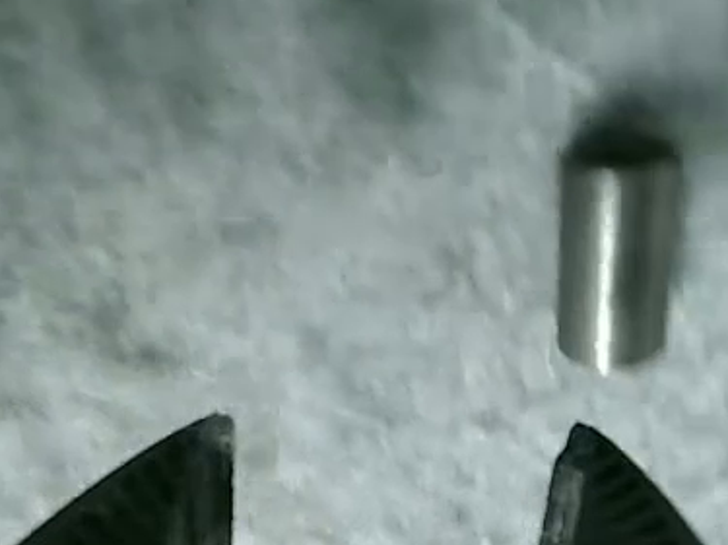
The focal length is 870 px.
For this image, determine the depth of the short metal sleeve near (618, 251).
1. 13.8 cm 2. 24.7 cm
1. 13.8 cm
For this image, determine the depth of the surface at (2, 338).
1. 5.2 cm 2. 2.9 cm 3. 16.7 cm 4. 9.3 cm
3. 16.7 cm
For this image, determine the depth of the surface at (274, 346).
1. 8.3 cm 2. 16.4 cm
2. 16.4 cm
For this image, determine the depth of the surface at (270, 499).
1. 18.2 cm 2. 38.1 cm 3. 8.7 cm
1. 18.2 cm
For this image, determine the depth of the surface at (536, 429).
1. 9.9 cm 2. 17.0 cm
2. 17.0 cm
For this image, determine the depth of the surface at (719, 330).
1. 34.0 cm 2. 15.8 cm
2. 15.8 cm
